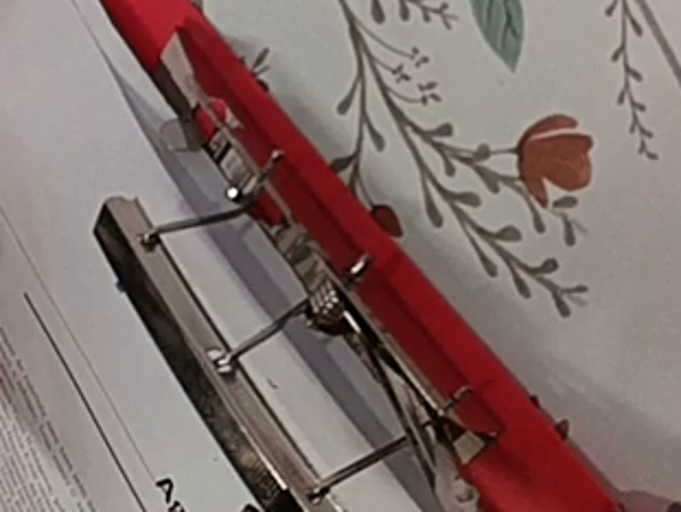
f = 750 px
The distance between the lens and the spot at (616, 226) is 94 millimeters.
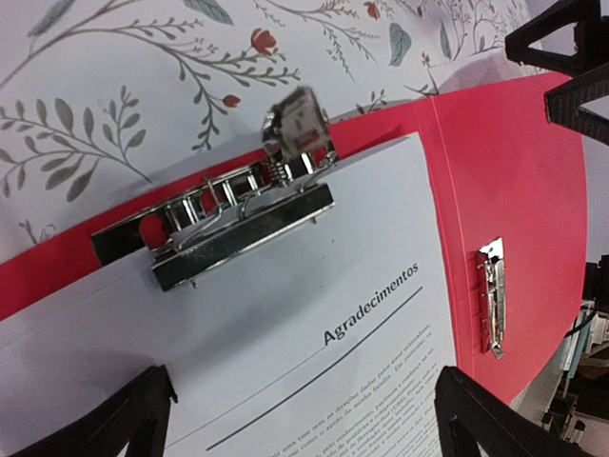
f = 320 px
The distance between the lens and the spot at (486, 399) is 68 millimeters.
